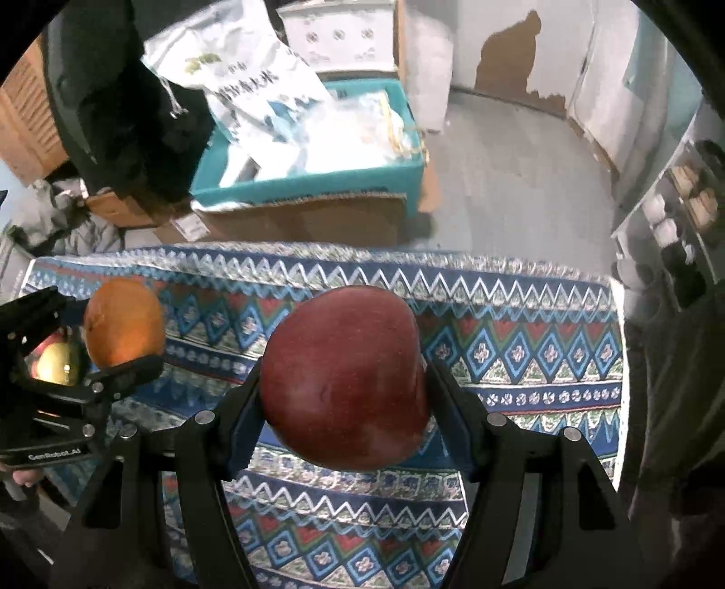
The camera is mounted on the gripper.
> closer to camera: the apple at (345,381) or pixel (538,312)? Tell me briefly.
Looks like the apple at (345,381).
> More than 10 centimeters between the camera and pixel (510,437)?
No
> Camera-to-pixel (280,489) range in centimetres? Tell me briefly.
I'd say 20 centimeters.
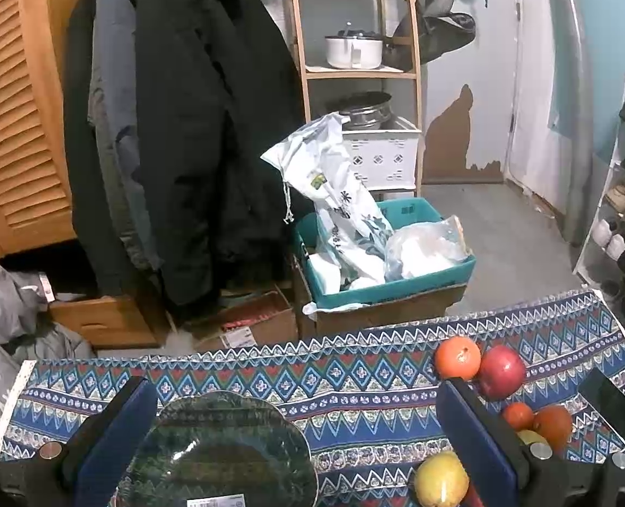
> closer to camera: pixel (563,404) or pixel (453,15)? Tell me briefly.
Looks like pixel (563,404).
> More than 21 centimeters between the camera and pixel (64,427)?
Yes
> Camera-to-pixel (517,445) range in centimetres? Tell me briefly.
I'd say 6 centimeters.
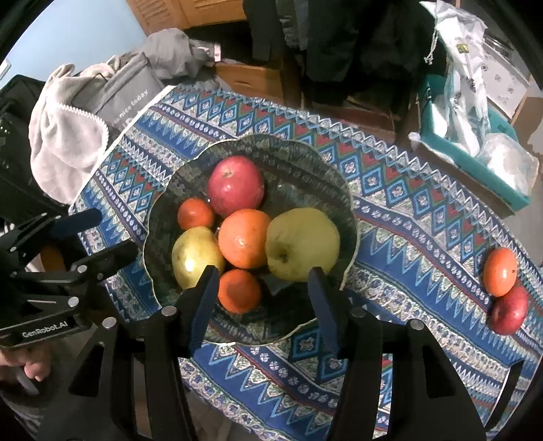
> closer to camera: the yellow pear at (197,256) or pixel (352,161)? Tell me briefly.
Looks like the yellow pear at (197,256).
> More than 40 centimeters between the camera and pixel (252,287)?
No
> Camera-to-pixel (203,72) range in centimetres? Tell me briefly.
I'd say 68 centimeters.
